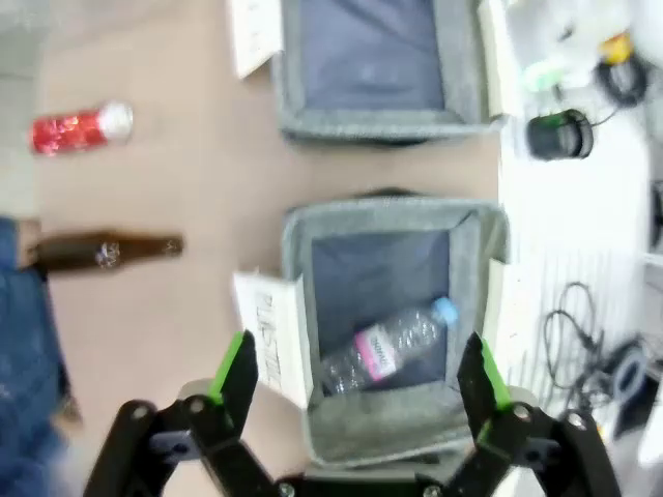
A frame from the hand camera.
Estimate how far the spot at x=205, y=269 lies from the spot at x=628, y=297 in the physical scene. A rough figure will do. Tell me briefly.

Straight line: 75 centimeters.

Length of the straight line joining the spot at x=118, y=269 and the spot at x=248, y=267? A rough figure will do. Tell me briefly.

Roughly 15 centimeters in a straight line.

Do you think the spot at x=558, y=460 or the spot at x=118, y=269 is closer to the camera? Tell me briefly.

The nearer one is the spot at x=558, y=460.

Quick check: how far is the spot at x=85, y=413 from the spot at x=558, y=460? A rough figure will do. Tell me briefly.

About 50 centimeters apart.

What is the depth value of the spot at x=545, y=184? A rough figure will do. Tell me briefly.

Close to 49 centimeters.

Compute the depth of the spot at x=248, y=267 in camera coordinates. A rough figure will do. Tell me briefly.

Looks like 42 centimeters.

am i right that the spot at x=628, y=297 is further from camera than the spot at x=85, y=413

Yes

